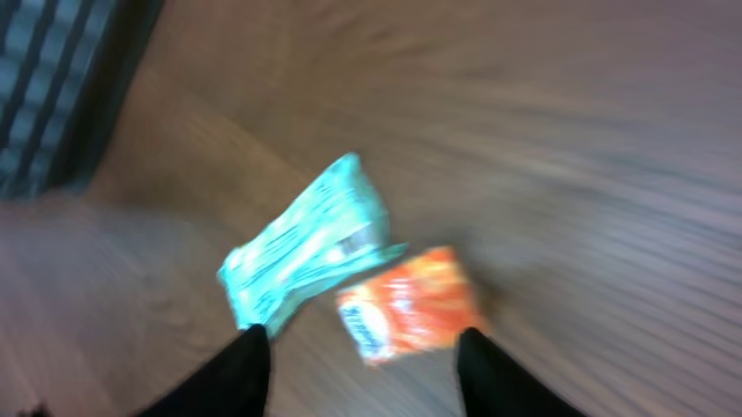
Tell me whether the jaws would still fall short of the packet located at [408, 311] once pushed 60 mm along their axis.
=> Yes
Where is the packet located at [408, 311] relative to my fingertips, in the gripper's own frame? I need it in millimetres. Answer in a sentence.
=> The hand-frame displacement from the fingertips to the packet located at [408, 311] is 22 mm right, 69 mm down and 95 mm forward.
